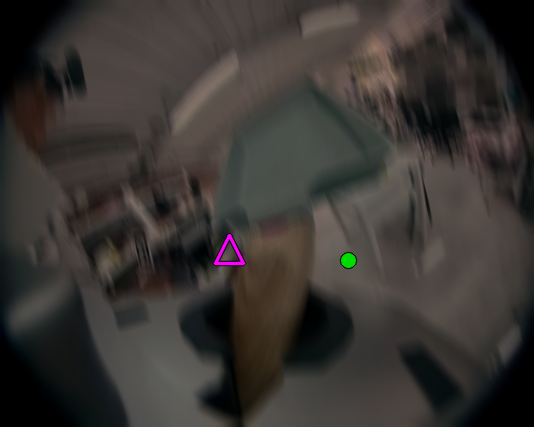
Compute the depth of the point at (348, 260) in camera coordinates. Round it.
46 inches
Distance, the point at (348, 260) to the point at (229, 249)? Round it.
67 inches
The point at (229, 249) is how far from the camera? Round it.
77 inches
